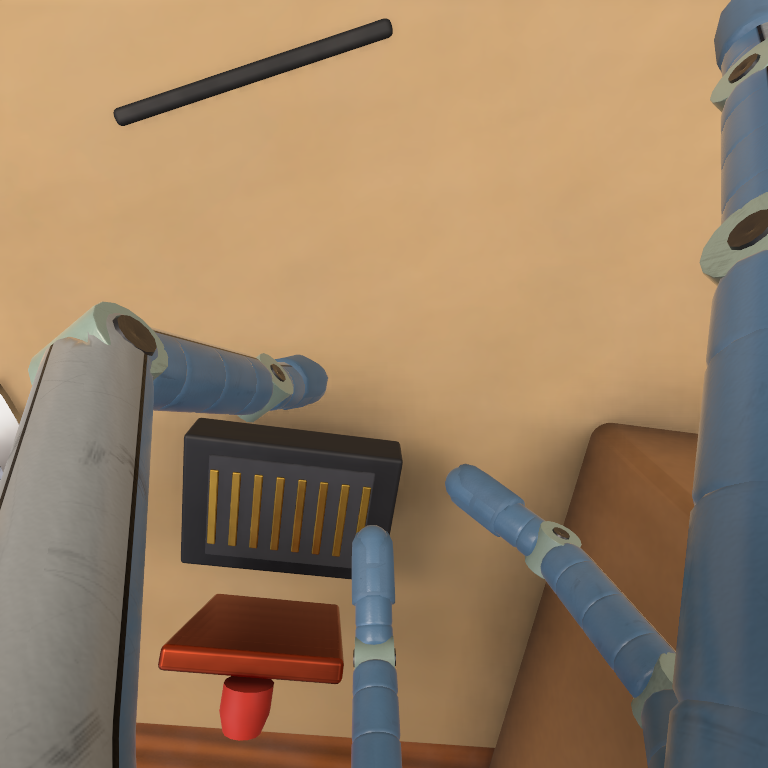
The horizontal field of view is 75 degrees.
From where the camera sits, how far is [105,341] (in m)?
0.070

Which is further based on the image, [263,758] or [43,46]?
[263,758]

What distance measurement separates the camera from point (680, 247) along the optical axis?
0.826ft

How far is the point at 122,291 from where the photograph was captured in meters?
0.248

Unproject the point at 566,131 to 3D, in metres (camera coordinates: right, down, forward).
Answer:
(0.085, -0.118, 0.233)

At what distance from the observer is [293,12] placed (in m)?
0.214

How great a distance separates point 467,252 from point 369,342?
0.067 m

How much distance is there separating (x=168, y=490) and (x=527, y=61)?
0.284 metres

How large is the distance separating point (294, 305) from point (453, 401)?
3.90 inches

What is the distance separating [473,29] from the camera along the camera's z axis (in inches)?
8.59

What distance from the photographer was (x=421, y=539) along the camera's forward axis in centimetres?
30.2

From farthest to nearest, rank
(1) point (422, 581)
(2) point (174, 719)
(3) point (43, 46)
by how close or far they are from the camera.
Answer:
(2) point (174, 719) → (1) point (422, 581) → (3) point (43, 46)

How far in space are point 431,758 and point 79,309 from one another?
1.266ft

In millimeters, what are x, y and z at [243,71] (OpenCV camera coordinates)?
(-61, -137, 218)

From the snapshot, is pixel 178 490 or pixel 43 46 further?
pixel 178 490

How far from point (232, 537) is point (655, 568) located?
190mm

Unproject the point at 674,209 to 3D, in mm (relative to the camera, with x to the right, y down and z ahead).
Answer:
(143, -86, 246)

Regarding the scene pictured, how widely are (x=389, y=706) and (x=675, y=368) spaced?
227 mm

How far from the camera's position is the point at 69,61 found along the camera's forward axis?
0.216 m

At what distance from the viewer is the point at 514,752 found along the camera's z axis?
328mm

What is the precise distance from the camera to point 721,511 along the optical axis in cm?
4.3

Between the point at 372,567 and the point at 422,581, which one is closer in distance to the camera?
the point at 372,567

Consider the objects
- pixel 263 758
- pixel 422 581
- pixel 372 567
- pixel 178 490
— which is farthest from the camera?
pixel 263 758
